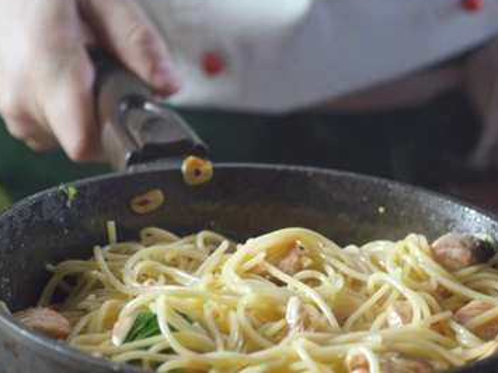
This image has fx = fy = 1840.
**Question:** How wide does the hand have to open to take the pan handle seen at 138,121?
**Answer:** 0.034 m

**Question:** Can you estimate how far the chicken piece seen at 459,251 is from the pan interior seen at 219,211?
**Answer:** 0.118 m

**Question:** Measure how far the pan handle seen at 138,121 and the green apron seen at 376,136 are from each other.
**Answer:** 0.314 m

